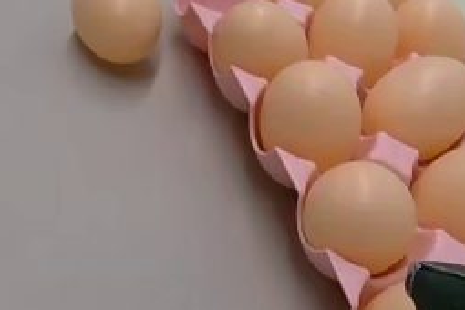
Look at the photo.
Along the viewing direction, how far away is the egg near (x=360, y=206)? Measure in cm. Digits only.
24.1
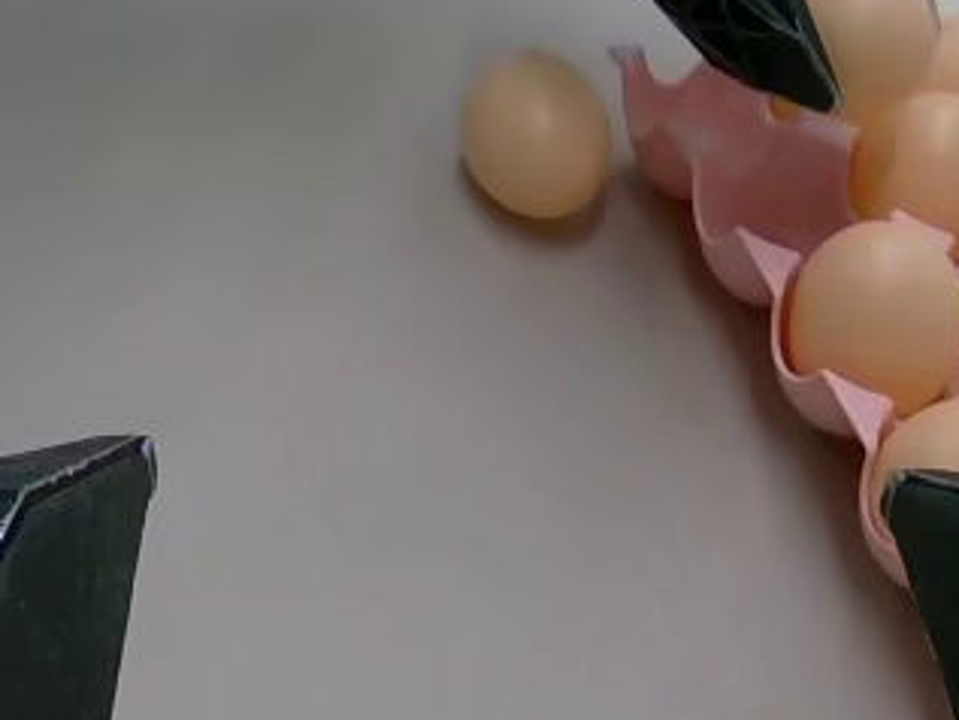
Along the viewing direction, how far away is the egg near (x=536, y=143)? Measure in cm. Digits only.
30.1
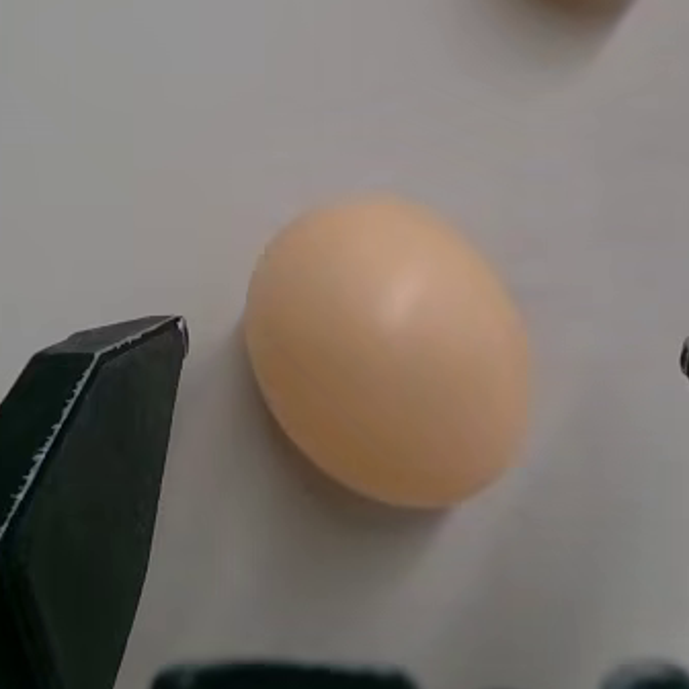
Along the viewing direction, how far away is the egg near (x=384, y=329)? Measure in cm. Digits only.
9.9
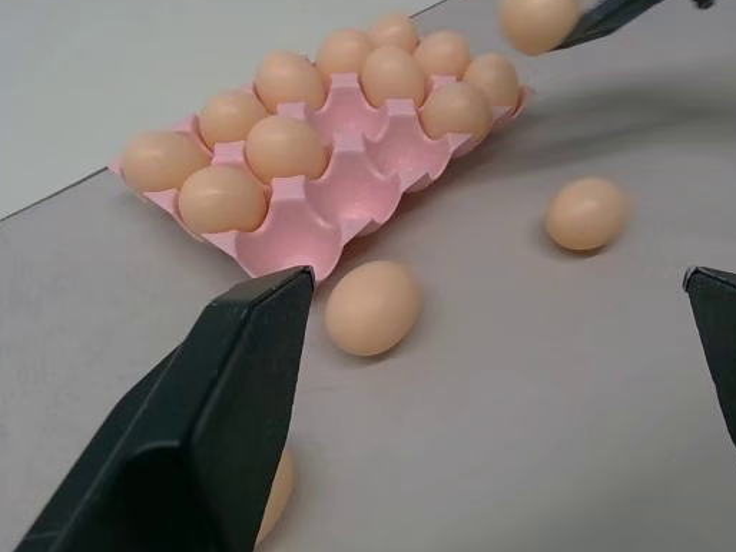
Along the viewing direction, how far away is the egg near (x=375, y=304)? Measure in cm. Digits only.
23.6
